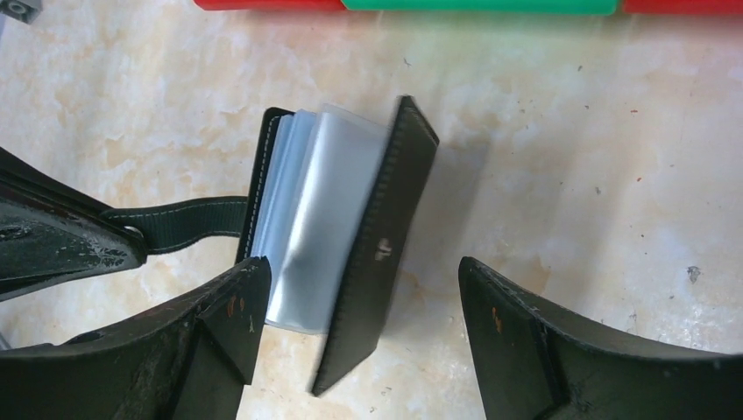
(1) how far from the black card holder @ (370, 273) are the gripper tips right now
Solution: 8 millimetres
